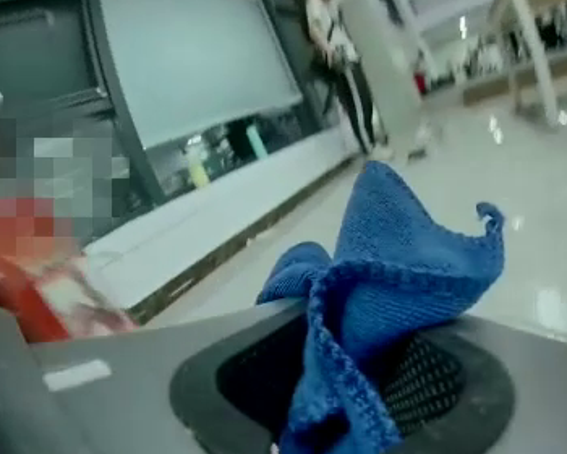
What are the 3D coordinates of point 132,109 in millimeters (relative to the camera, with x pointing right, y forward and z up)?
(-931, 1311, 640)

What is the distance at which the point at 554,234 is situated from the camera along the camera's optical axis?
332 millimetres

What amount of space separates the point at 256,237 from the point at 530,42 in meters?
1.666

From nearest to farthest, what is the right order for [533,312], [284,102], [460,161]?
[533,312]
[460,161]
[284,102]

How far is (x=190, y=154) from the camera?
155.6cm

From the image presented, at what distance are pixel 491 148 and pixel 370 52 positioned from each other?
2088mm

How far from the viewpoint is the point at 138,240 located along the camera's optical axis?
1046mm

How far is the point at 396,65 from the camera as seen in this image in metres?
2.095

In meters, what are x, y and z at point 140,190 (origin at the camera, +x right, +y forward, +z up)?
(-0.785, 1.307, 0.171)

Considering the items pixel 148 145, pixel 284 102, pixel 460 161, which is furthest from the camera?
pixel 284 102

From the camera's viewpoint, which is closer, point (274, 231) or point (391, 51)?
point (274, 231)

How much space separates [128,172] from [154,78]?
25.28 inches

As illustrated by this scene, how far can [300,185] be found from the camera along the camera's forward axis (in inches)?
65.03

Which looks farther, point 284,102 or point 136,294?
point 284,102

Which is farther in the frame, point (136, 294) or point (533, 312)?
point (136, 294)

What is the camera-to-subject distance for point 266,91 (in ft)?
6.416

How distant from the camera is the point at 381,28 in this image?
196.1 centimetres

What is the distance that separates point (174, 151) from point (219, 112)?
46.1 centimetres

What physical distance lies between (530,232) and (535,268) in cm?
12.3

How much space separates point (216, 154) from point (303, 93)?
3.640ft

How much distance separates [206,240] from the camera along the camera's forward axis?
1.234 metres

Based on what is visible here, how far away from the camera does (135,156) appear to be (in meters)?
1.218

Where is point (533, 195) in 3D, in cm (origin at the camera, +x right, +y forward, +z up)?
(68.5, 45.7, 5.8)
